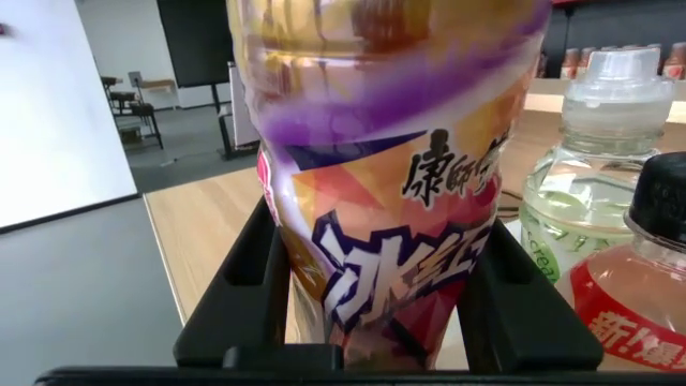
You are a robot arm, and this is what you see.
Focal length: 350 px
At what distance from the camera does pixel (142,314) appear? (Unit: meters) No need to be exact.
approximately 1.66 meters
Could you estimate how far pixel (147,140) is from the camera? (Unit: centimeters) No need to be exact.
approximately 405 centimeters
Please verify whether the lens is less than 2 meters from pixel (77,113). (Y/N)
N
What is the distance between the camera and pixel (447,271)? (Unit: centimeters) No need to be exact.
approximately 8 centimeters
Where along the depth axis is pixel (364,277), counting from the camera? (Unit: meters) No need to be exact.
approximately 0.07 meters
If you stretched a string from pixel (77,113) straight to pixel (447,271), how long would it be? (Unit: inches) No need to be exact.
approximately 120 inches
